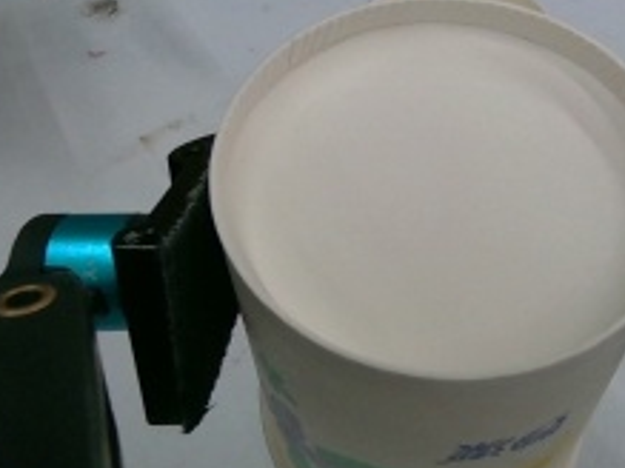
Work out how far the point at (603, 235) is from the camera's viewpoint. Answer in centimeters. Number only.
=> 8
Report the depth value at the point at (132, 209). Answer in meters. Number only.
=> 0.29
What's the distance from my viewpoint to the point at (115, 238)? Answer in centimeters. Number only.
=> 8
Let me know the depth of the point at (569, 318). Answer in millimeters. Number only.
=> 73
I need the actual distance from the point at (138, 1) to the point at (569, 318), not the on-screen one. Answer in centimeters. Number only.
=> 41
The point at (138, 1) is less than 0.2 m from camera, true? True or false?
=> False.
